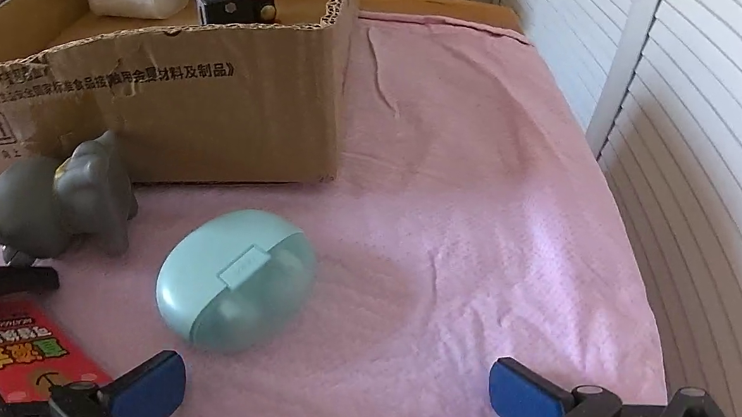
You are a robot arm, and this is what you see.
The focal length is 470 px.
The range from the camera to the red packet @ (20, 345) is 13 centimeters.
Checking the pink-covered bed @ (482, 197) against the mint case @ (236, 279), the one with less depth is the mint case.
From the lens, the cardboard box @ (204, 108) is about 17 centimeters away.
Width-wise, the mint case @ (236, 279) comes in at 6 centimeters.
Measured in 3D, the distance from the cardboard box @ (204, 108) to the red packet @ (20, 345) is 11 centimeters.
